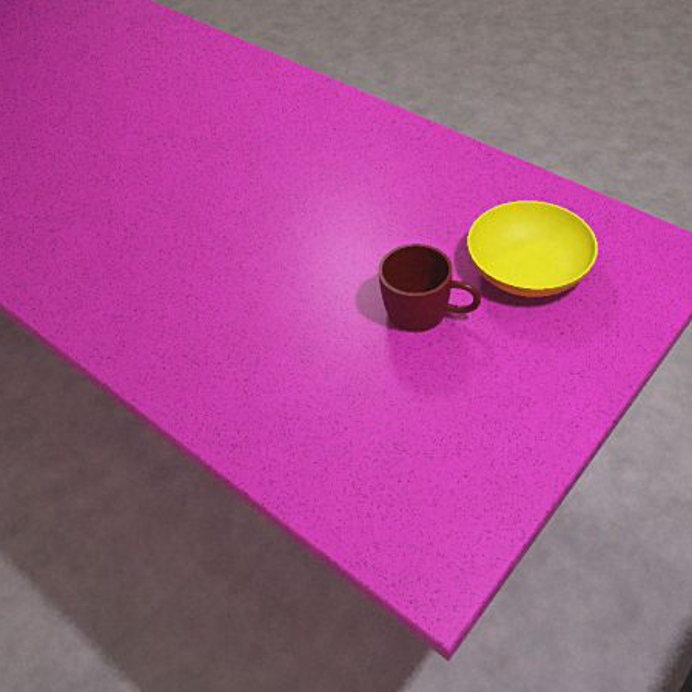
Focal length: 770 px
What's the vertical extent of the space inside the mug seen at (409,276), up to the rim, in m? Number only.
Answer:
0.076
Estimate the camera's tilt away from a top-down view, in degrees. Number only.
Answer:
40
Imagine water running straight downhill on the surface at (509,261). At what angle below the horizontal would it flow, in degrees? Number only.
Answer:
1
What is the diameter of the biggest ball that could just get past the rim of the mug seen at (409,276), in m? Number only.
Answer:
0.084
